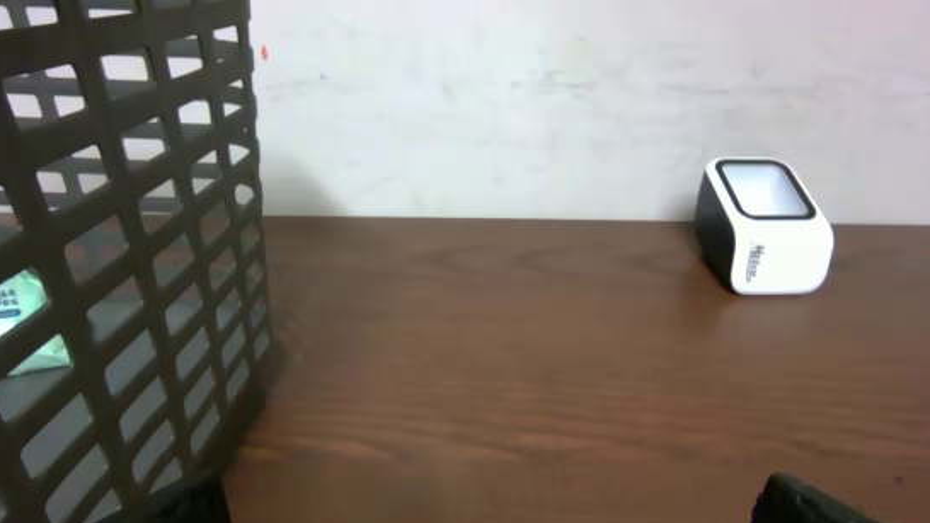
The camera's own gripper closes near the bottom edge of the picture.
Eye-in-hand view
**Question:** Quick sanity check: is the pale-green plastic packet located at (16, 298) closer than 20 cm to the end effector tips? Answer yes or no.
**Answer:** no

**Question:** Along the line the hand is pointing, how far ahead of the fingertips does the white barcode scanner located at (762, 224) lie? Tell me briefly.
**Answer:** Roughly 36.7 cm.

**Question:** State the lateral offset of the white barcode scanner located at (762, 224) with respect to the gripper tips. Tell me briefly.
**Answer:** Around 22.5 cm right.

